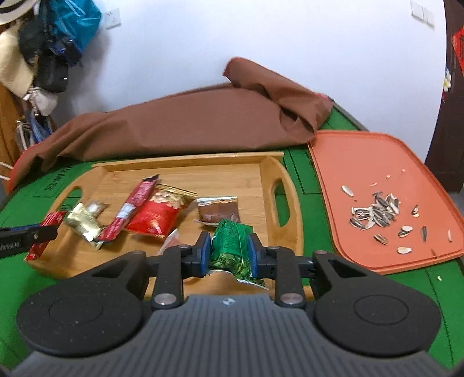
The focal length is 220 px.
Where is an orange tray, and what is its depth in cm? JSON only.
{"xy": [377, 180], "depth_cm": 31.6}
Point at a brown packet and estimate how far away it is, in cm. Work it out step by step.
Location: (218, 210)
Edge pixels: (198, 212), (238, 208)
Span in pixels = √((238 - 198)² + (212 - 208)²) = 40 px
Actual span ≈ 4.9 cm
Depth = focal length × actual span / span in pixels = 220 × 4.9 / 40 = 26.9 cm
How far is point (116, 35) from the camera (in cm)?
72.6
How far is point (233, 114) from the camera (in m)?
0.469
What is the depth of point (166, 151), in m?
0.435
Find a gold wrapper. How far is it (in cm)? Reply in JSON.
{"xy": [84, 223], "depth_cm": 25.5}
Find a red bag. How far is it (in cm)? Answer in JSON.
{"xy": [159, 214], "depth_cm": 24.2}
